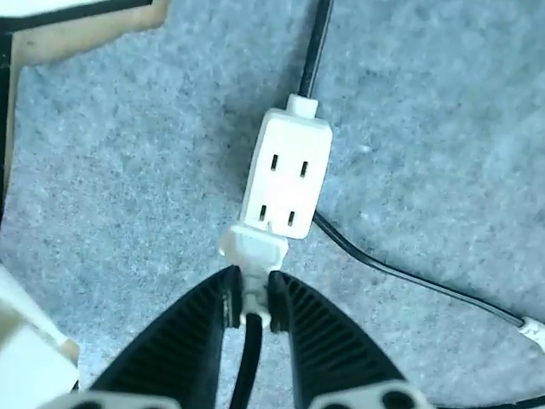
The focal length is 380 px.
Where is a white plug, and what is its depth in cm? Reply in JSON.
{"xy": [290, 159], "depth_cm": 14.7}
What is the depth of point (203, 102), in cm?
15.8
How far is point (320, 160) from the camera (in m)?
0.148
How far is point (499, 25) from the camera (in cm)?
14.1
